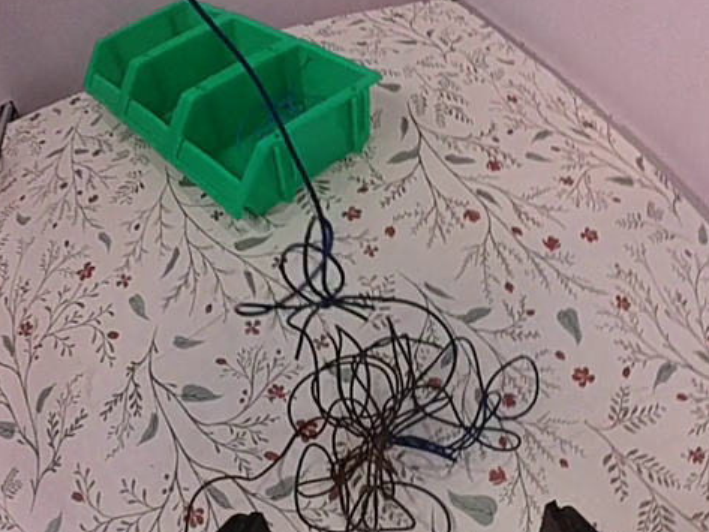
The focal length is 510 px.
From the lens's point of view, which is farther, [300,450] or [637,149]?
[637,149]

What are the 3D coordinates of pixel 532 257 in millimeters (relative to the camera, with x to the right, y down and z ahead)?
(149, -8, 409)

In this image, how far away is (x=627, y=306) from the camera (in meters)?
0.373

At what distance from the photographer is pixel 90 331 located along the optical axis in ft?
1.266

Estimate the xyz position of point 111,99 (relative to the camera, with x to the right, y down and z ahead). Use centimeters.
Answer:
(-28.9, -19.5, 53.7)

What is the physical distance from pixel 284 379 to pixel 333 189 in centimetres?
19.3

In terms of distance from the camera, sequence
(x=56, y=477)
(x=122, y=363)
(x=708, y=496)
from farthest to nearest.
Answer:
(x=122, y=363), (x=56, y=477), (x=708, y=496)

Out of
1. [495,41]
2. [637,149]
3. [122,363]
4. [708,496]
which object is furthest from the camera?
[495,41]

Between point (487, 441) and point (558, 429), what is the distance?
0.167 ft

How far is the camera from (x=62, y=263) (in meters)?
0.433

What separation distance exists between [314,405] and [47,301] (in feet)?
0.876

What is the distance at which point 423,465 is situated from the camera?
12.23 inches

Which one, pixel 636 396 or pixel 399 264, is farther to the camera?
pixel 399 264

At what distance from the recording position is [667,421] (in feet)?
1.019

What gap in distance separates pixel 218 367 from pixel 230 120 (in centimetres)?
25.7

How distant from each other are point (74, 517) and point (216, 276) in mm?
222

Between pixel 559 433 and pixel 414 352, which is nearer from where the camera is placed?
pixel 559 433

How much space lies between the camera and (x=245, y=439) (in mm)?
327

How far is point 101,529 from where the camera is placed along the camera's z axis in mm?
287

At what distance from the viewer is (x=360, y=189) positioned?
0.467 metres

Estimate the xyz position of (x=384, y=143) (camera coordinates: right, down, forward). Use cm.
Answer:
(3.0, -12.5, 50.9)

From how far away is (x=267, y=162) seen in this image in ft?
1.346

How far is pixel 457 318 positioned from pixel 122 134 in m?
0.441
